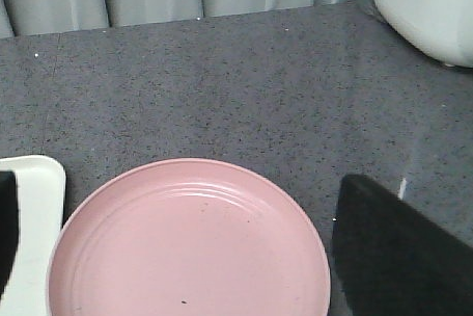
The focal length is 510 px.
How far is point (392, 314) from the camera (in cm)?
9.5
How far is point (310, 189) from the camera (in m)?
0.453
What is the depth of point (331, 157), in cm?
48.2
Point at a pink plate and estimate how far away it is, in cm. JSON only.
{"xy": [187, 253], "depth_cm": 40.0}
